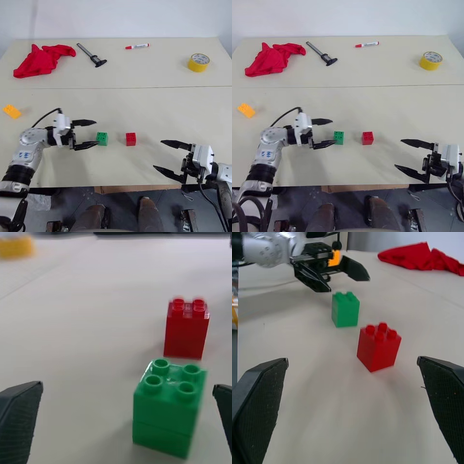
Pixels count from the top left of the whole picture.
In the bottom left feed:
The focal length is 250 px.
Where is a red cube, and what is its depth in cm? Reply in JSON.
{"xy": [186, 328], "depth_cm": 19.8}
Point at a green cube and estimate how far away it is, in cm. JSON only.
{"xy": [168, 406], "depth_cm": 12.0}
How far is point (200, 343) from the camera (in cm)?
20.2
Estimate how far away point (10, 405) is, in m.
0.07
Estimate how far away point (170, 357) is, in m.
0.21
